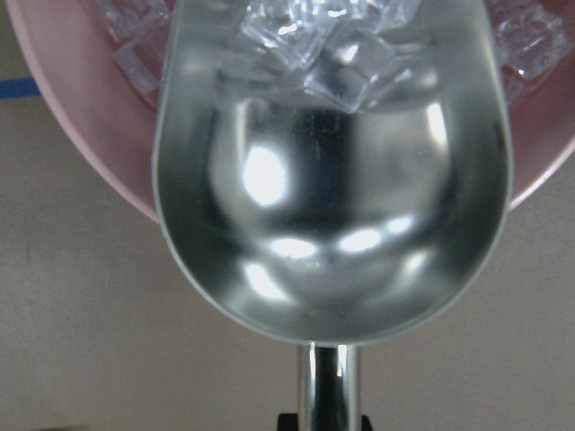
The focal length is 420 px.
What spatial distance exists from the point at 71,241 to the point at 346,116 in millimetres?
189

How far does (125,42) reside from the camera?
16.6 cm

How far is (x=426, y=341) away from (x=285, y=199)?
177 millimetres

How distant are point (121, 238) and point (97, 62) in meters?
0.115

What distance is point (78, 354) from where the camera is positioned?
0.261 metres

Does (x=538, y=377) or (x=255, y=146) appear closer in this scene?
(x=255, y=146)

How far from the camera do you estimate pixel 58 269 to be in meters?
0.249

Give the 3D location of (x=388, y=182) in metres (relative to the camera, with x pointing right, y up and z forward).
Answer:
(0.032, 0.010, 0.131)

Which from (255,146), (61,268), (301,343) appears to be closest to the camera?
(301,343)

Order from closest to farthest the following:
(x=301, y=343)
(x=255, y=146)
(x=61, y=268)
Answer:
1. (x=301, y=343)
2. (x=255, y=146)
3. (x=61, y=268)

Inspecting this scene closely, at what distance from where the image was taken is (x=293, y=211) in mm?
131

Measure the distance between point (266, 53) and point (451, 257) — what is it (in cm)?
9.1

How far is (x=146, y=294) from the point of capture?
0.253 meters

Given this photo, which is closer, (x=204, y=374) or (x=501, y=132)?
(x=501, y=132)

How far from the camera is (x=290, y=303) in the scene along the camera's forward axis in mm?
121

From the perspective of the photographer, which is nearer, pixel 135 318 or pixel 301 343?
pixel 301 343

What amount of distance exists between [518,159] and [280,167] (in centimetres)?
8.9

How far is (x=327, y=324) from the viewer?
4.60 inches

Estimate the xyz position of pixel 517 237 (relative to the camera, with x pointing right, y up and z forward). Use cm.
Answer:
(13.6, -1.4, 24.7)

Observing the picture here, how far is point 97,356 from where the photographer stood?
0.261 m

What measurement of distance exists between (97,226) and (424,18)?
20.2 centimetres

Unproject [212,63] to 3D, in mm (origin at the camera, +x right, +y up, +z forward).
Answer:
(-26, 51, 141)

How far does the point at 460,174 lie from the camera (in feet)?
0.428
